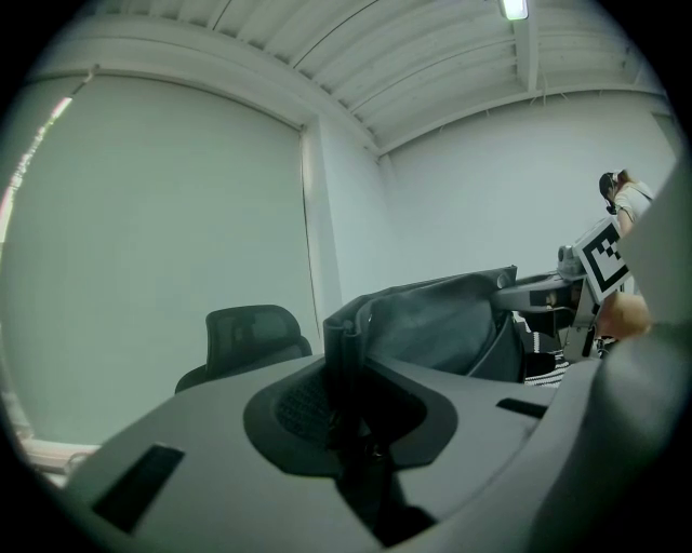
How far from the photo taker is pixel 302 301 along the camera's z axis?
1.005m

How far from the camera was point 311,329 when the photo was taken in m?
1.018

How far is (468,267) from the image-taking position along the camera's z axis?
1382mm

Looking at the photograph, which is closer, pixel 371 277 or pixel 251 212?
pixel 251 212

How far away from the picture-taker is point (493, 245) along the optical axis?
1.225 meters

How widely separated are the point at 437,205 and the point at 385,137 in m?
1.098

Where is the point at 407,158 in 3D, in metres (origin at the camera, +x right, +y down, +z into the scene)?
(0.775, -1.446, 1.697)

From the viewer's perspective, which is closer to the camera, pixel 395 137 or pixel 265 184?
pixel 265 184

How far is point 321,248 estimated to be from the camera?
1.033 meters

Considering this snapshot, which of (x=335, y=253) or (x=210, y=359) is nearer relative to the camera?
(x=210, y=359)

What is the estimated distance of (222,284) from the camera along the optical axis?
2.202ft

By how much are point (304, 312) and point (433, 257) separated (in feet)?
4.565

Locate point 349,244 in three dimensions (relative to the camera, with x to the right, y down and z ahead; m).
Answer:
(0.036, -0.202, 1.071)

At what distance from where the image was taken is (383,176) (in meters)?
1.854

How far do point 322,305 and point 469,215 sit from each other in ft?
5.341

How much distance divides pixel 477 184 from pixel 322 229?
1630 mm

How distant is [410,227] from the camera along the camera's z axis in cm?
173.0

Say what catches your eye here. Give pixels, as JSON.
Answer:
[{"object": "bag", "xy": [443, 323]}]
